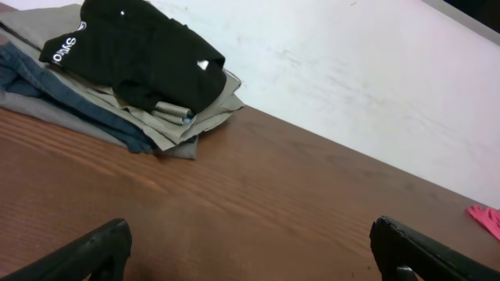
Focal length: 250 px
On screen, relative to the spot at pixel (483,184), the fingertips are lower.
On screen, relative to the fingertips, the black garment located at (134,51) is higher.
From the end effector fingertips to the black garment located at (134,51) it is 0.316 m.
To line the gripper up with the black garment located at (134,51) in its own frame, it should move 0.152 m left and 0.032 m up.
